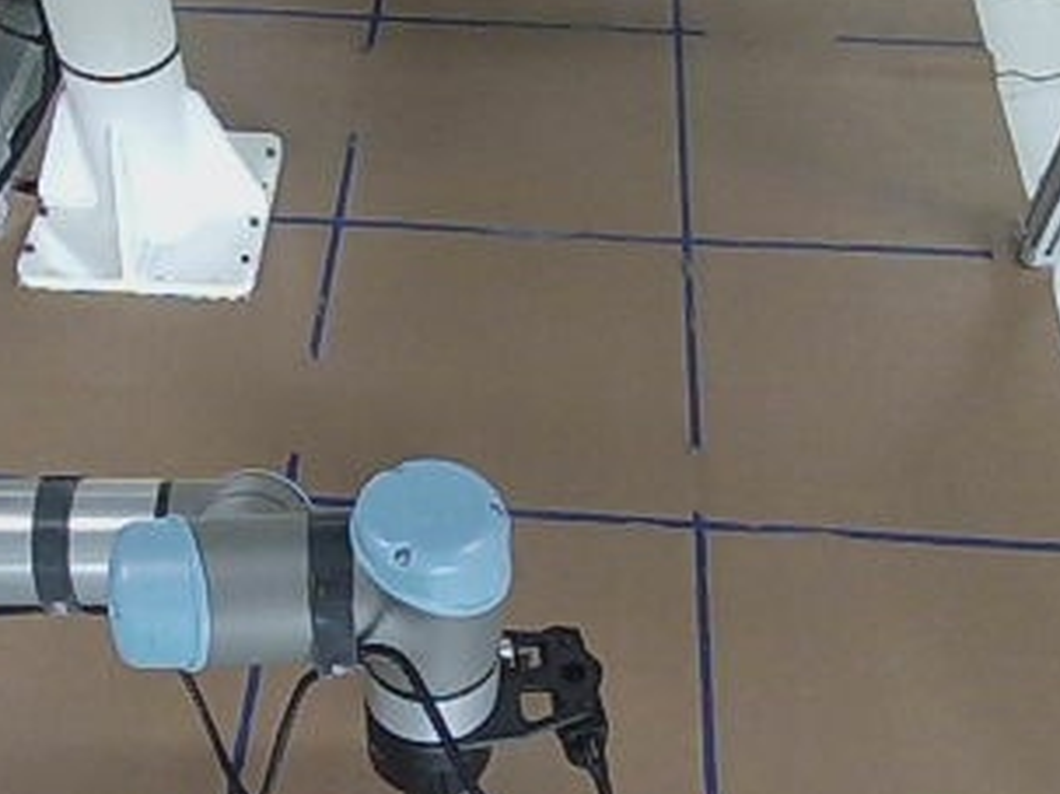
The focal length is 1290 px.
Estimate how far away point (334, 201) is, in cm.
150.8
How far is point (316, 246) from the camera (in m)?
1.459
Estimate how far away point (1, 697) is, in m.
1.132
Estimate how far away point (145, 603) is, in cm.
60.8
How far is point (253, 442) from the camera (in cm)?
129.8
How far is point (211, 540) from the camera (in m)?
0.619
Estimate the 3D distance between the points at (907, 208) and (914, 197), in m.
0.018
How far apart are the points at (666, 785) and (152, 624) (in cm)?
59.5
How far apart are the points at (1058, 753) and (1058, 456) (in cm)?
33.8
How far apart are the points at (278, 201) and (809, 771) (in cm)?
87.7
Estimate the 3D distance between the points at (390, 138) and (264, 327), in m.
0.340
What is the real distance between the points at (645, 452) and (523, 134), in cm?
50.8
